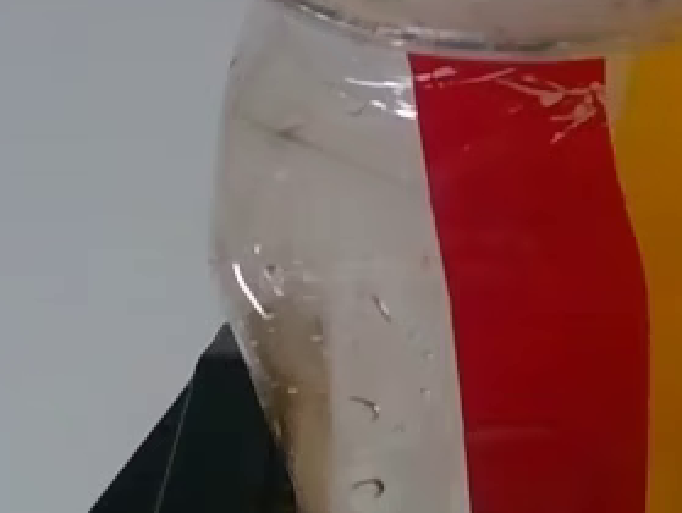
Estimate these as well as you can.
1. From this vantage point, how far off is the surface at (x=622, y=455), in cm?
About 6.3 centimetres
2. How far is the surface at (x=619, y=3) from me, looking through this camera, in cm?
About 5.9 centimetres
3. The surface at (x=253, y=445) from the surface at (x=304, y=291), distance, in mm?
About 13 millimetres
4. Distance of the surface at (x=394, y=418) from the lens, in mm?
About 66 millimetres
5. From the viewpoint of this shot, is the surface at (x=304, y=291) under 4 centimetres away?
No
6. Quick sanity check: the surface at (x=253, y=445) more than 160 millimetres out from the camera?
No
